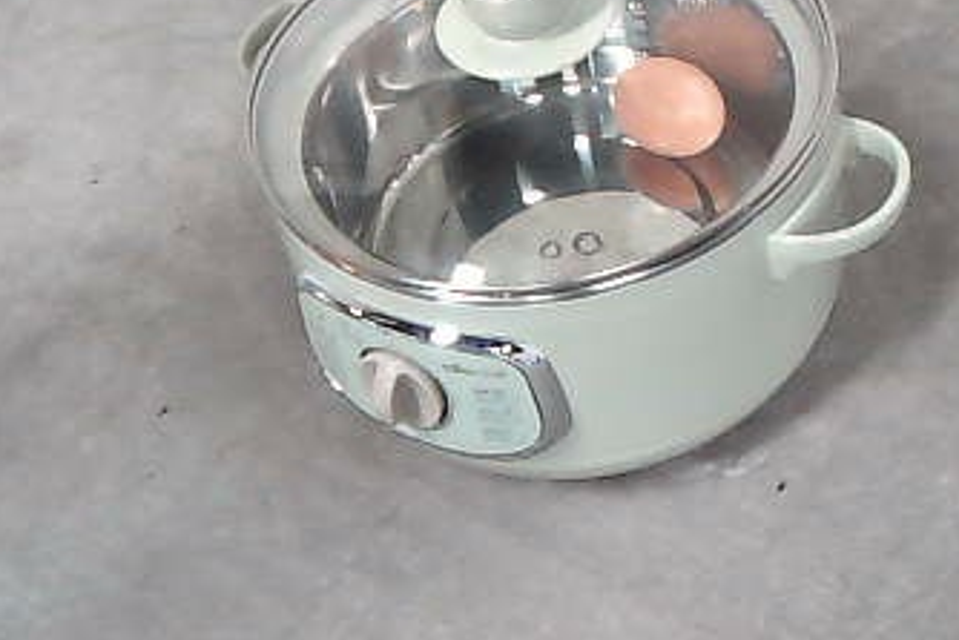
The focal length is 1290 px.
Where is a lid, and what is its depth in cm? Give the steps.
Position in the image: (532, 41)
Edges: (254, 94), (834, 94)
Apparent span = 834 - 254 = 580 px
Real span ≈ 24.2 cm
Depth = focal length × real span / apparent span = 1290 × 24.2 / 580 = 53.8 cm
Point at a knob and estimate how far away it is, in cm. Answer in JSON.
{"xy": [403, 394], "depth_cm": 50.8}
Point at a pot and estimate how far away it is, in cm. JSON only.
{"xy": [552, 142], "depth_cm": 62.9}
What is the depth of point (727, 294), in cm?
48.1
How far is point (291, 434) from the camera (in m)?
0.604
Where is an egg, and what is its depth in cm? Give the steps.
Position in the image: (673, 107)
Edges: (615, 107), (724, 107)
Apparent span = 724 - 615 = 109 px
Real span ≈ 5.2 cm
Depth = focal length × real span / apparent span = 1290 × 5.2 / 109 = 61.5 cm
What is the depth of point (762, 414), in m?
0.577
